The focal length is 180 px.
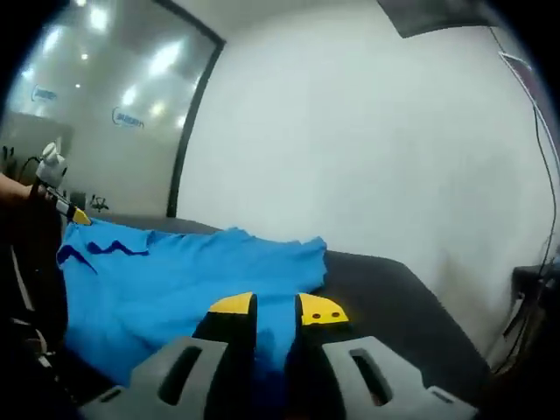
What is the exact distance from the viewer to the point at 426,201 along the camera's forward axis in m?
0.502

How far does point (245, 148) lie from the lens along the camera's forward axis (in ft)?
2.839

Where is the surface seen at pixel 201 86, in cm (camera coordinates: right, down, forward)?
(-57.9, -92.6, 108.3)

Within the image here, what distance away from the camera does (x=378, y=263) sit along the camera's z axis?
473mm

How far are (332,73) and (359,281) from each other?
2.856 feet

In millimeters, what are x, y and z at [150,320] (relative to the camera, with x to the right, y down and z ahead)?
(-100, 88, 99)

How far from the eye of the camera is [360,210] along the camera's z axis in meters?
0.619

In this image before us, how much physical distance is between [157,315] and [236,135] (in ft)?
3.047

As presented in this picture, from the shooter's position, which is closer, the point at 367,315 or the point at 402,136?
the point at 367,315

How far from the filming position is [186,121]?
1074mm

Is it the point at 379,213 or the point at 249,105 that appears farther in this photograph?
the point at 249,105

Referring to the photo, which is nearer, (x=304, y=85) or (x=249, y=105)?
(x=304, y=85)

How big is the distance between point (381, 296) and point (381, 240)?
38.2 cm

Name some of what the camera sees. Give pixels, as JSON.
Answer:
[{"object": "cloth", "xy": [175, 280]}]

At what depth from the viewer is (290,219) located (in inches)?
28.98

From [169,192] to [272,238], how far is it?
799 millimetres

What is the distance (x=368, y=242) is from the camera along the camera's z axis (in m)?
0.597

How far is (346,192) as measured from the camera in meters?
0.644
